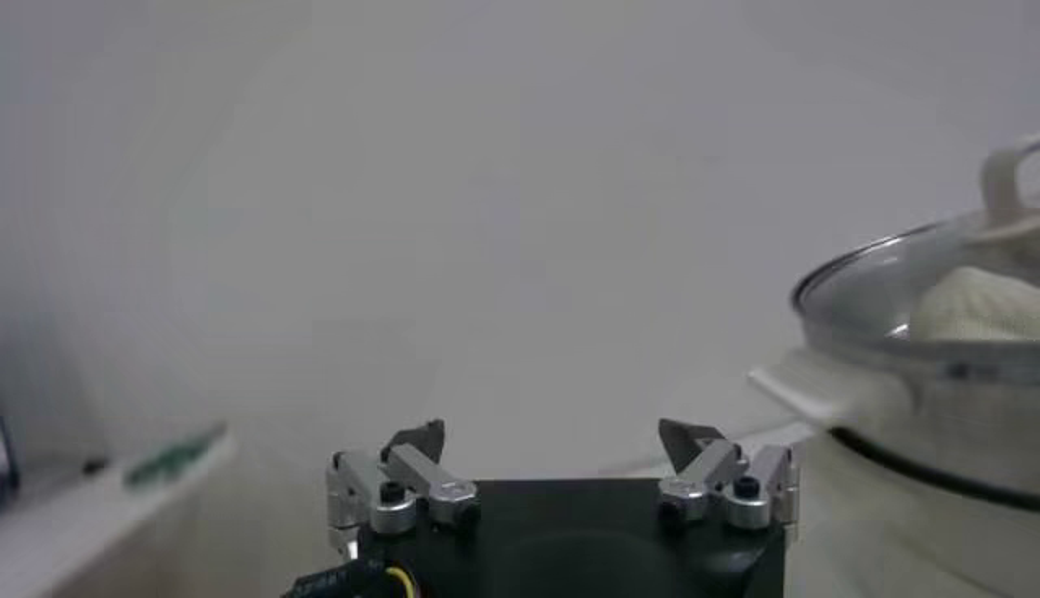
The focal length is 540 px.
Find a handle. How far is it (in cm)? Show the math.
Location: (832, 390)
Opposite edges: (756, 370), (899, 414)
Apparent size = √((899 − 756)² + (414 − 370)²) = 150 px
Actual size ≈ 7.6 cm
Depth = focal length × actual size / apparent size = 540 × 7.6 / 150 = 27.4 cm
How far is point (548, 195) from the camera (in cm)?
59.7
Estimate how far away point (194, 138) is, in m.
0.600
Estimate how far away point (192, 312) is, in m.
0.624
